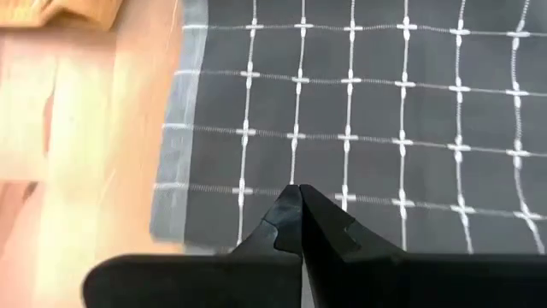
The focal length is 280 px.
Q: If you stretched a string from the point at (369, 180) straight to the point at (58, 216), how long would it be? [cm] Format: JSON
A: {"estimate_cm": 20.4}
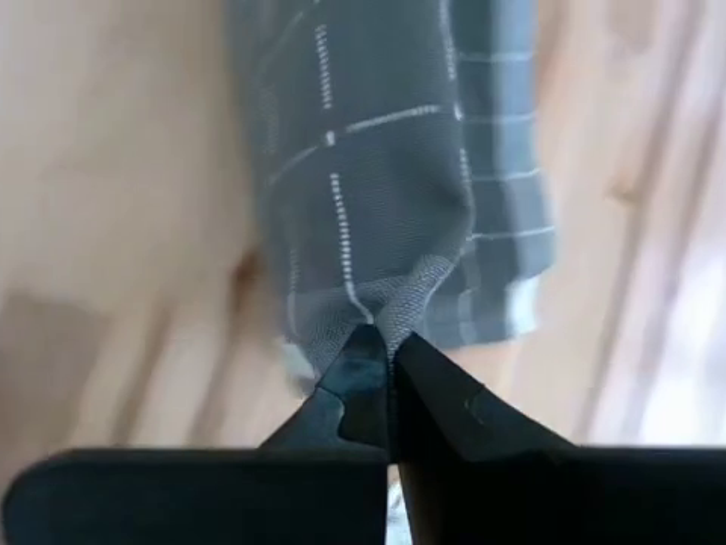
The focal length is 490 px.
Q: If you stretched a string from the point at (189, 267) straight to the point at (274, 420), how long would it be? [cm] Format: JSON
A: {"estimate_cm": 8.8}
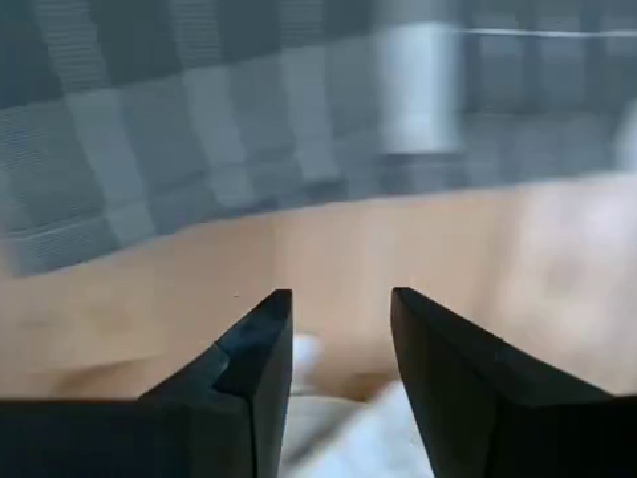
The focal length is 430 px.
Q: If you stretched a string from the point at (365, 400) straight to the point at (335, 106), how long would it be? [cm] Format: JSON
A: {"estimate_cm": 15.3}
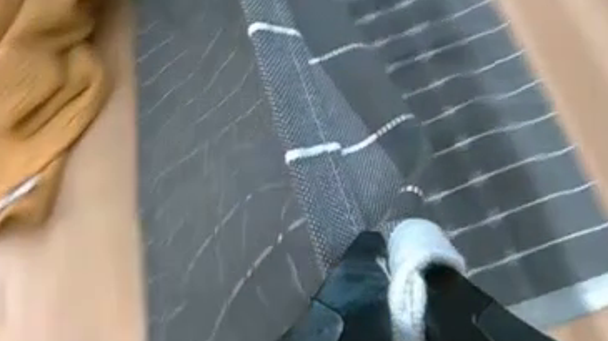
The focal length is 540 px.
Q: If you stretched a string from the point at (548, 115) straight to the point at (397, 85), how long would it be? [cm] Format: JSON
A: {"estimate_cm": 12.1}
